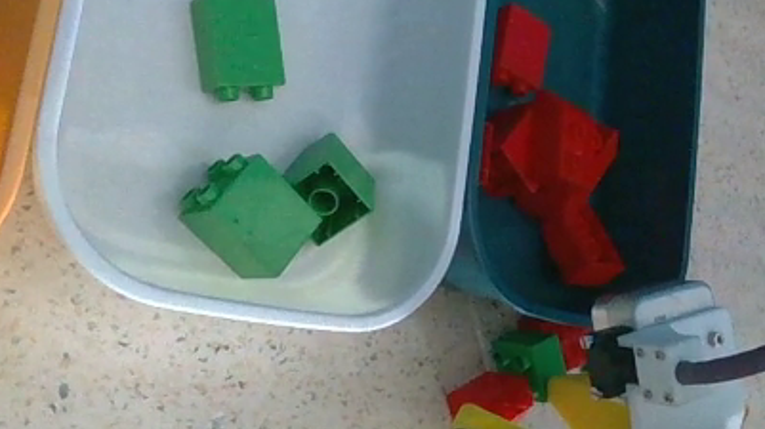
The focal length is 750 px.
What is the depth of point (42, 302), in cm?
27.1
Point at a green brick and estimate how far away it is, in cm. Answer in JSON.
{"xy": [235, 31], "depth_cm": 30.2}
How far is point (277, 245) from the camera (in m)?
0.292
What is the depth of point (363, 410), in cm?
35.1
